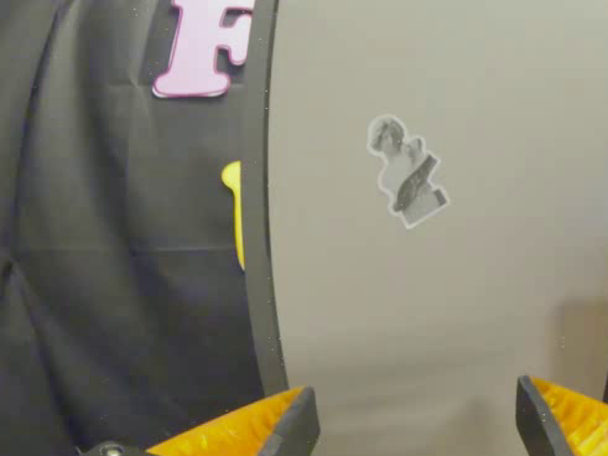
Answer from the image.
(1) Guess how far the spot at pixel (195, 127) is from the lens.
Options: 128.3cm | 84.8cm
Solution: 84.8cm
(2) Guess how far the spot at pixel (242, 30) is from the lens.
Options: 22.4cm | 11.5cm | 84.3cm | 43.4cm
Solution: 84.3cm
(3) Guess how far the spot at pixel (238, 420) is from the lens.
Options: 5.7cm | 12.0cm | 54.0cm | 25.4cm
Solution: 12.0cm
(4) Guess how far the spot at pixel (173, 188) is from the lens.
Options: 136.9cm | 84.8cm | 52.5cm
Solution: 84.8cm
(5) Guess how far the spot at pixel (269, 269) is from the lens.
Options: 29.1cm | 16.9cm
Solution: 29.1cm
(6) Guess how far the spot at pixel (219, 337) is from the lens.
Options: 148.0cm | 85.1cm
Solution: 85.1cm
